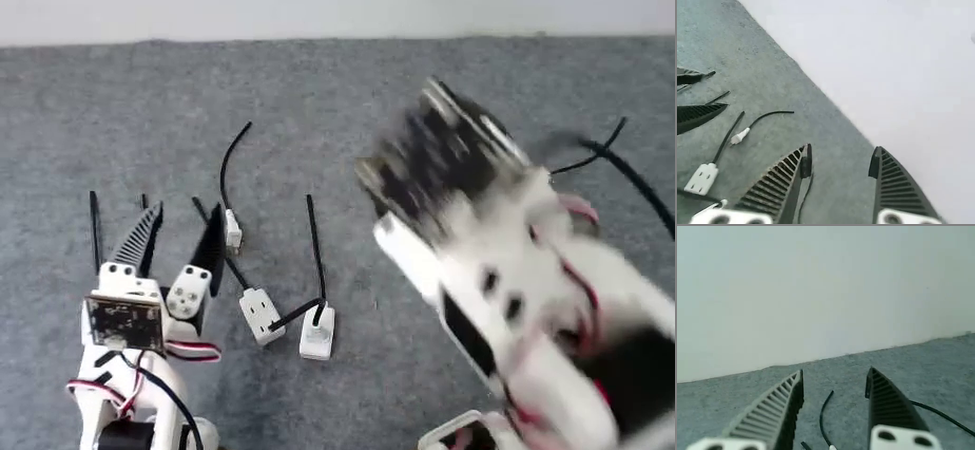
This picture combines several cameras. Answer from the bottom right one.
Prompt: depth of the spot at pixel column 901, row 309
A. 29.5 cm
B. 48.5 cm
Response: B.

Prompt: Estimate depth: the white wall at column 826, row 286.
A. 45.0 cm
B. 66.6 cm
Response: A.

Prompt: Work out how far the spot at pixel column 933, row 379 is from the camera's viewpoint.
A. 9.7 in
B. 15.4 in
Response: B.

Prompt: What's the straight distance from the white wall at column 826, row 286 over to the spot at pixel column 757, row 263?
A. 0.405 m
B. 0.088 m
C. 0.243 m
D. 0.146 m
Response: D.

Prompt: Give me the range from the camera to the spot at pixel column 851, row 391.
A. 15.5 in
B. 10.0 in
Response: A.

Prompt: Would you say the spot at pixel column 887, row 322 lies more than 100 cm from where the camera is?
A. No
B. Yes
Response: A.

